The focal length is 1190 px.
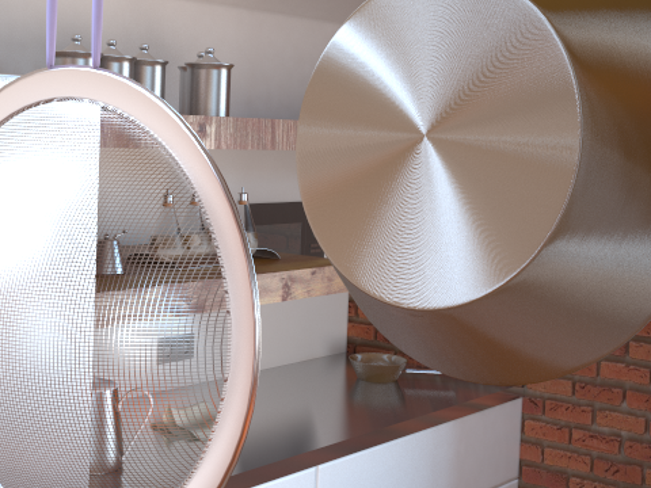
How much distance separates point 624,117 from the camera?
1.39 ft

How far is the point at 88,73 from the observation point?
623mm

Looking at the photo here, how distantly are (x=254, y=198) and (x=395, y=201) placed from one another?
350cm

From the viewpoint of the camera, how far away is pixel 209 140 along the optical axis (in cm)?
274

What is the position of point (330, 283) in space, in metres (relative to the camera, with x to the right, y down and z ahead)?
(0.01, 0.11, 3.20)

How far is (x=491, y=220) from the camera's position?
43 cm

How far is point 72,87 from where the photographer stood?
24.8 inches

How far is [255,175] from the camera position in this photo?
3946mm

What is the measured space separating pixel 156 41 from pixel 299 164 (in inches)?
122

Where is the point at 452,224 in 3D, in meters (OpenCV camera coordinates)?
(0.05, -0.01, 0.44)

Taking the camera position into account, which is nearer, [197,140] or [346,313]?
[197,140]

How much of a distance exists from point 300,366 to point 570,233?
12.3ft

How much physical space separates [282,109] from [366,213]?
360cm

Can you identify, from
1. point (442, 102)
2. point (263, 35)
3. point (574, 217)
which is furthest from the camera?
point (263, 35)

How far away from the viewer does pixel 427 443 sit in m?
3.58

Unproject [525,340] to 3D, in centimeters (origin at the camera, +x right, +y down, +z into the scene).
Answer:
(8, 4, 46)

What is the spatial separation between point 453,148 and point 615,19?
0.07 meters

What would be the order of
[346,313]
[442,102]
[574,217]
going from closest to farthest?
[574,217] < [442,102] < [346,313]

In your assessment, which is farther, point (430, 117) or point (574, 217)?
point (430, 117)

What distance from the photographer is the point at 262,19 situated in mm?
3900

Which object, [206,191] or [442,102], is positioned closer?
[442,102]

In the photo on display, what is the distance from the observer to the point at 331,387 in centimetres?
386

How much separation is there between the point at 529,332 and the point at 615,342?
0.13 ft
